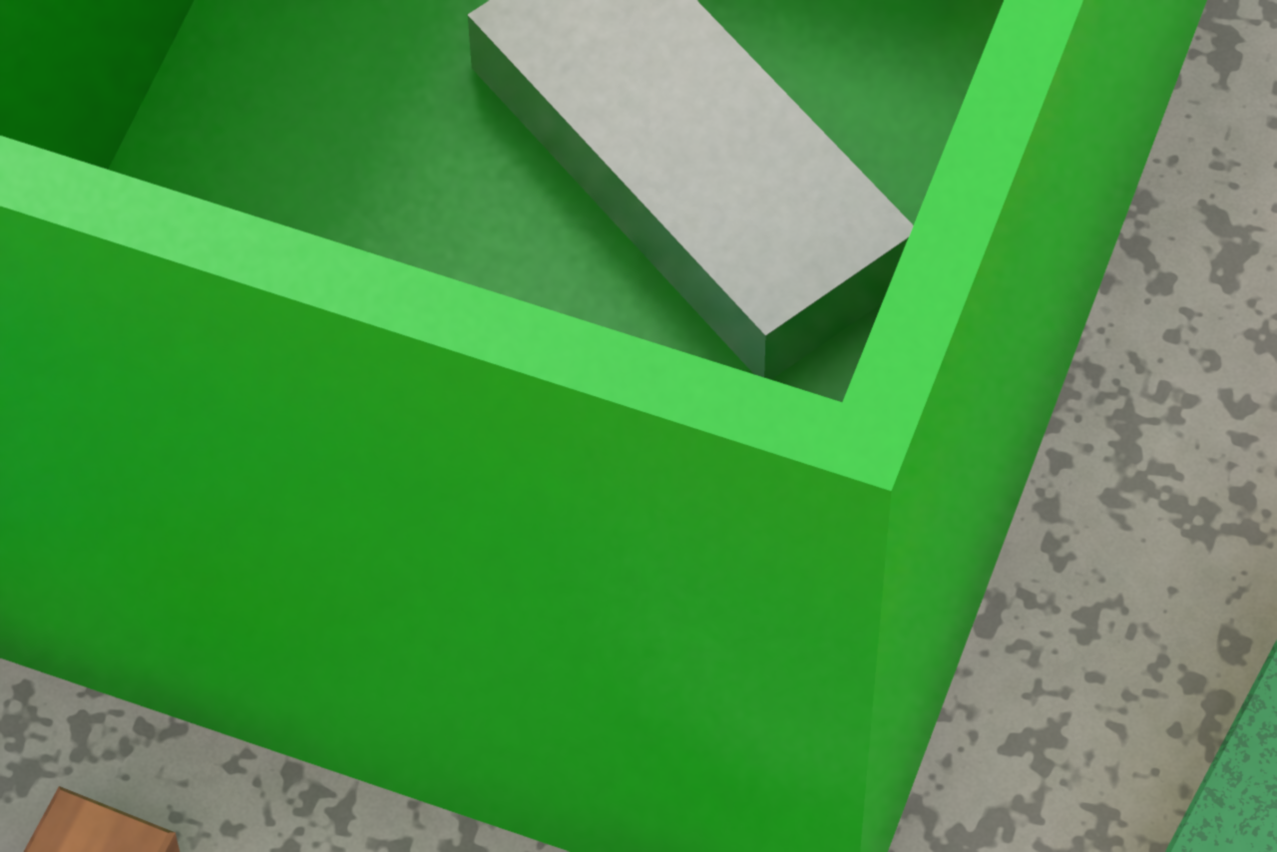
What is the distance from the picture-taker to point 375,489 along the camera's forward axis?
69.9 cm

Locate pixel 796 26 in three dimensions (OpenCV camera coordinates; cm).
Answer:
(3.1, -7.9, 87.9)

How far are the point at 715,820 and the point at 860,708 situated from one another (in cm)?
6.6

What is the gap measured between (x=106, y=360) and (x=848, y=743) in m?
0.134

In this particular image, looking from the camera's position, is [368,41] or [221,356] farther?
[368,41]

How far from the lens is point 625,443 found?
2.151 feet

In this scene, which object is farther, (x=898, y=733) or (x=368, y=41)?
(x=368, y=41)

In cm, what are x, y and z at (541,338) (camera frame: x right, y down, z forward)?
(-1.4, -1.3, 65.1)

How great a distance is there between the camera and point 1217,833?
0.755m

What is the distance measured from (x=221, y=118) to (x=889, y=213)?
135 millimetres

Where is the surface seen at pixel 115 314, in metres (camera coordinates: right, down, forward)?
(-0.080, -0.017, 0.680)

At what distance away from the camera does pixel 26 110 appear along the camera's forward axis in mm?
808

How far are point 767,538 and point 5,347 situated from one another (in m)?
0.129

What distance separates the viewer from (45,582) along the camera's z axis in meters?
0.778

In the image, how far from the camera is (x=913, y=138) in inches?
34.10

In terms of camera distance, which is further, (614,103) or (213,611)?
(614,103)

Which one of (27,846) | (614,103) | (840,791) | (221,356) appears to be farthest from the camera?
(614,103)

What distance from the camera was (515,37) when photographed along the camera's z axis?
0.856 meters

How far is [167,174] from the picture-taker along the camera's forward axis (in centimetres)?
86.4

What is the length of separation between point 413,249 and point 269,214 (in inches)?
1.15

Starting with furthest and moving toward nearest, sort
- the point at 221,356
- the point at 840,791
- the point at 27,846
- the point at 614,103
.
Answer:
1. the point at 614,103
2. the point at 27,846
3. the point at 840,791
4. the point at 221,356

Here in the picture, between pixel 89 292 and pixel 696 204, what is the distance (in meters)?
0.188

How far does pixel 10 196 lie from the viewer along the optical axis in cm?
66.4
